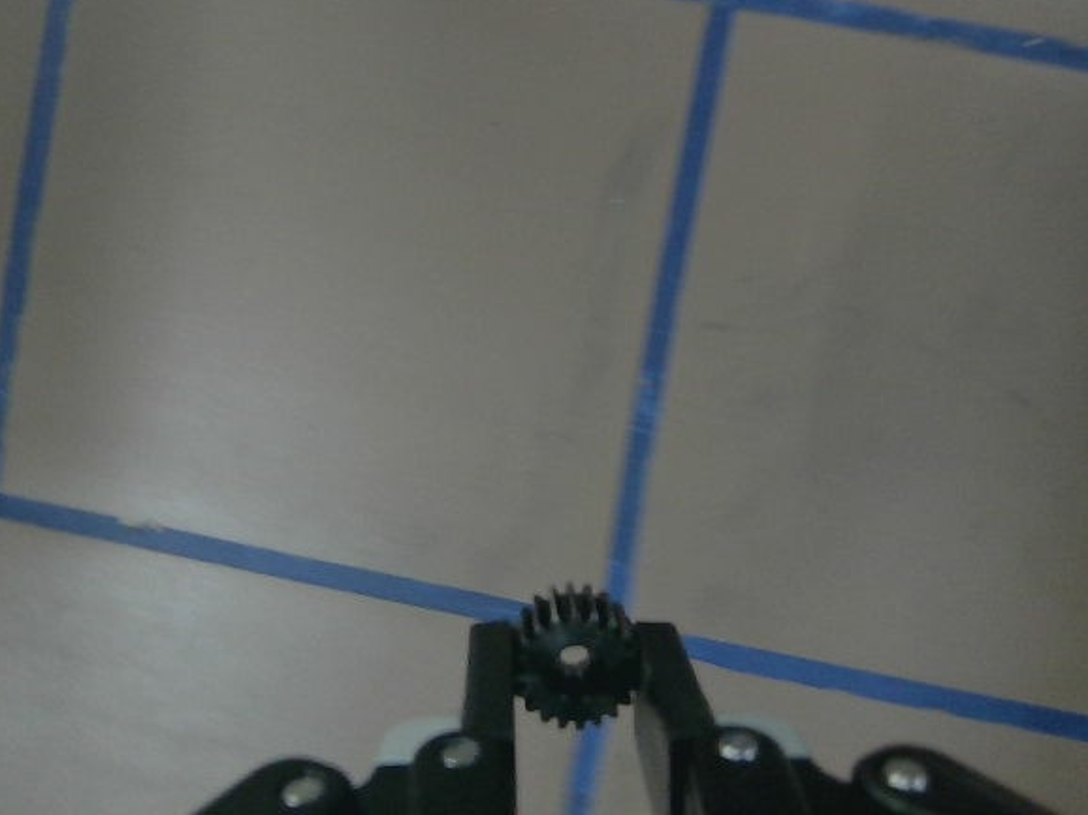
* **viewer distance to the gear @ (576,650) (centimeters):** 15.9
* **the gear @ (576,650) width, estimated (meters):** 0.020
